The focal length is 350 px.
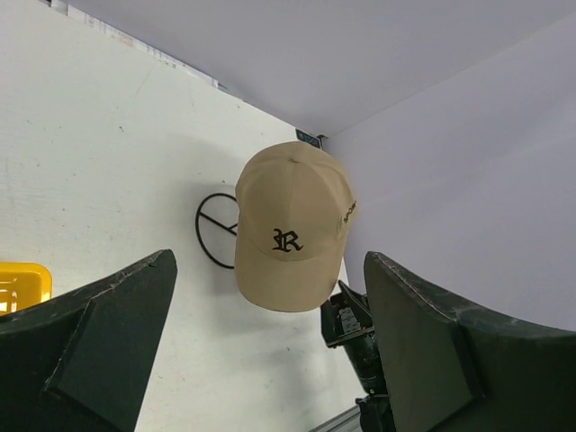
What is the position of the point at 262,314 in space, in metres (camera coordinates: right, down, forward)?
(-0.035, 0.178, 0.661)

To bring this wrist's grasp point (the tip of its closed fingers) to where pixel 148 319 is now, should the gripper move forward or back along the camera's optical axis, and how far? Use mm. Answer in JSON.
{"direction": "back", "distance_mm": 28}

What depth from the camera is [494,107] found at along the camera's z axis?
2.604 feet

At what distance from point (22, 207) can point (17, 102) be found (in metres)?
0.142

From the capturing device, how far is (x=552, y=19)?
720 mm

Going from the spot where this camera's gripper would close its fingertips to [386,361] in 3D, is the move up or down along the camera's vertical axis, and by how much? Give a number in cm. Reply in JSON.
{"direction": "down", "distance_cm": 3.1}

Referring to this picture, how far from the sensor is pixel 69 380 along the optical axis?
0.254 feet

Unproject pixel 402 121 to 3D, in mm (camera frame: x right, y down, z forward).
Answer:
(323, -259, 935)

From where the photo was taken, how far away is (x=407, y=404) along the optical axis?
0.098 m

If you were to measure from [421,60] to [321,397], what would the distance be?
0.765 metres

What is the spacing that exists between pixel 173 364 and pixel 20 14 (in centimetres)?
53.3

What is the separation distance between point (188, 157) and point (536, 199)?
2.309 feet

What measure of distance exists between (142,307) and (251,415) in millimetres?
545

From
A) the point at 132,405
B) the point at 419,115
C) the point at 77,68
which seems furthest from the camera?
the point at 419,115

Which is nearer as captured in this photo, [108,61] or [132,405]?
[132,405]

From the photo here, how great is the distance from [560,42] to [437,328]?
3.055ft

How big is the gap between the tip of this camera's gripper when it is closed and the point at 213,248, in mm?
484

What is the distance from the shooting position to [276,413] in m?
0.617

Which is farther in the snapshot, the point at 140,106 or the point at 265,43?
the point at 265,43

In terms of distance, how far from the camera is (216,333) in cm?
57.2

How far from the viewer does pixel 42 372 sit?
69 mm

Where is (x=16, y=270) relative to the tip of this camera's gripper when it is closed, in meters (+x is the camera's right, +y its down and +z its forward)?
(-0.256, 0.034, 0.196)

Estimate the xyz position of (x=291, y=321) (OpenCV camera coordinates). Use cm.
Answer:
(2.0, 20.7, 71.4)

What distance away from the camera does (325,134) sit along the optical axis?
106.9 centimetres

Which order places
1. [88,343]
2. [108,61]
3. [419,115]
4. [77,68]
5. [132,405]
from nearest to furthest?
[88,343] < [132,405] < [77,68] < [108,61] < [419,115]

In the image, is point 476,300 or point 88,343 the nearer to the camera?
point 88,343

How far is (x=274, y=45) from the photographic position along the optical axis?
2.304 feet
